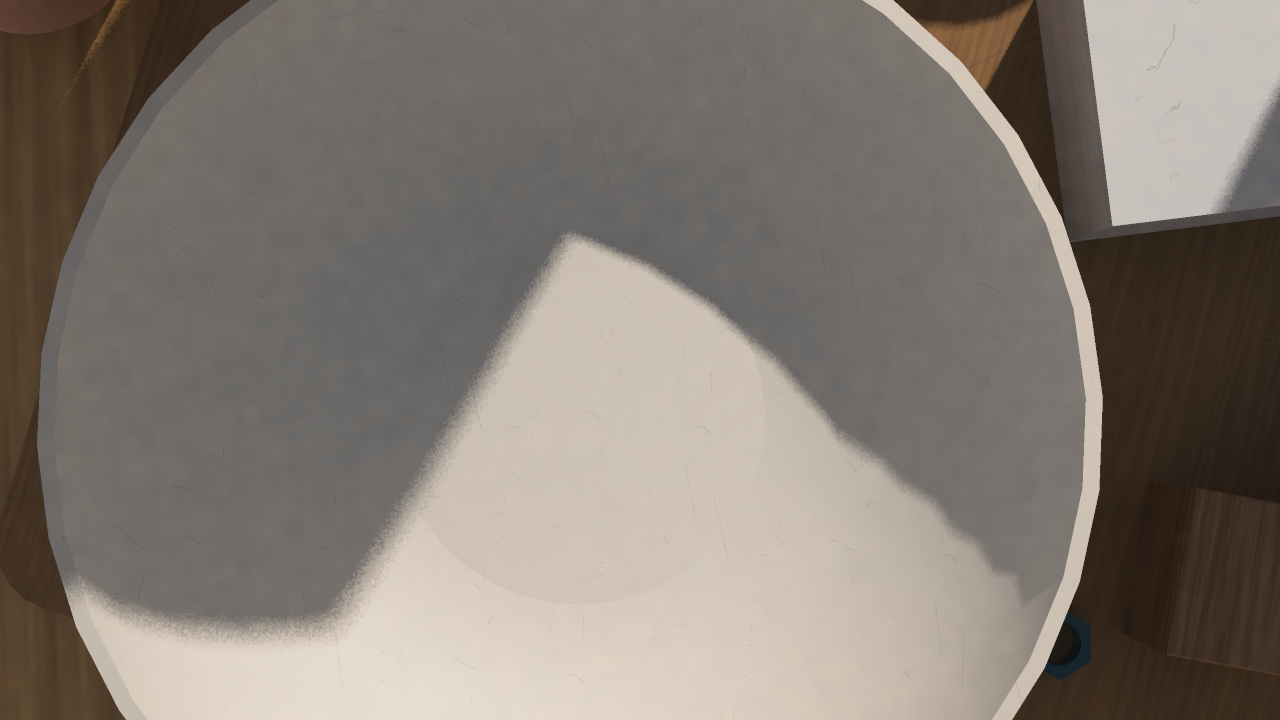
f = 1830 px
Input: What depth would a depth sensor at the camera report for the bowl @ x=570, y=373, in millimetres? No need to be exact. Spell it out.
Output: Three hundred seventy-six millimetres
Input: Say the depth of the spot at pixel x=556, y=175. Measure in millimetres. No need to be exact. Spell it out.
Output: Three hundred seventy-five millimetres
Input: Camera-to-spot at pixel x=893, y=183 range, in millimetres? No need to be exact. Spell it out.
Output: Three hundred fifty-seven millimetres
